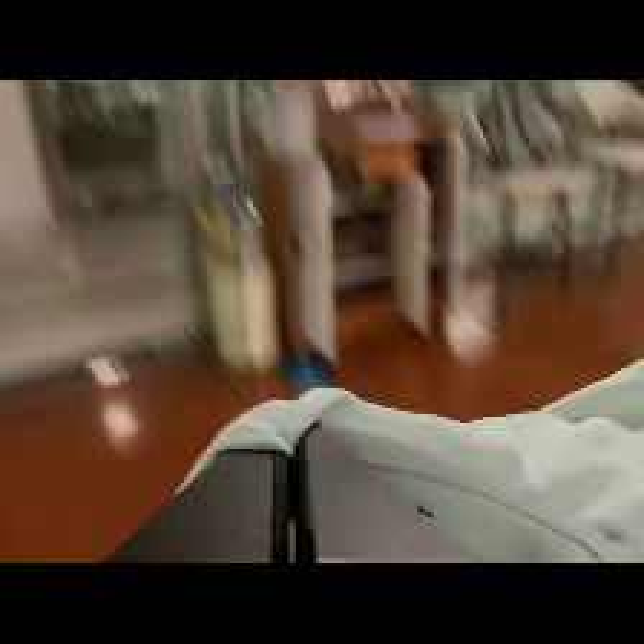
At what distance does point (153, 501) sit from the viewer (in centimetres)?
232.1

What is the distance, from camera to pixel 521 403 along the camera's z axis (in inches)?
106.33

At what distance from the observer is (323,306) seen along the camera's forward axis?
9.575 feet

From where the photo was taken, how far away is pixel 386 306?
3.243 m
